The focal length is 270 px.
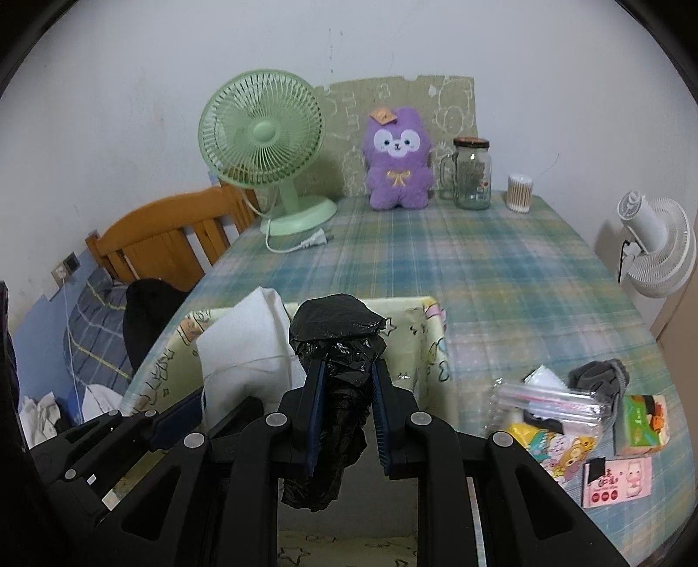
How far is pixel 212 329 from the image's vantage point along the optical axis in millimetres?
150

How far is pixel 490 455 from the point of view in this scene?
0.198 ft

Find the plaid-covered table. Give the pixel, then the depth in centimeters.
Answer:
(501, 271), 32.1 centimeters

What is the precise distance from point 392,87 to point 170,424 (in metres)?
0.637

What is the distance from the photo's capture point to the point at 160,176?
2.000ft

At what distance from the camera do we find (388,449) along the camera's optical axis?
69mm

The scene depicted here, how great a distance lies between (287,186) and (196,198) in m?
0.323

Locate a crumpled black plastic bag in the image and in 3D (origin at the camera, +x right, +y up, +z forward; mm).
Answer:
(338, 344), at (-4, -20, 124)

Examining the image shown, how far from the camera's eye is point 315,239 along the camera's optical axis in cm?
44.5

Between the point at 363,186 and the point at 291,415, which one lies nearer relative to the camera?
the point at 291,415

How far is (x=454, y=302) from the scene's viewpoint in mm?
295

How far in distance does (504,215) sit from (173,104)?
2.811ft

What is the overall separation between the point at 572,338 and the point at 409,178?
0.395m

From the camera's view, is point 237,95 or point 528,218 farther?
point 528,218

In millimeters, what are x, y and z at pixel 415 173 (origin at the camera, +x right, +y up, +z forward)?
(133, 244, 466)

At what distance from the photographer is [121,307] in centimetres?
72.4

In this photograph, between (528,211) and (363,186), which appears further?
(363,186)

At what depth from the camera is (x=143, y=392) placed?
0.142 meters

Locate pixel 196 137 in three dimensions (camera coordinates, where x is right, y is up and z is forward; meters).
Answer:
(-0.400, 0.433, 0.534)
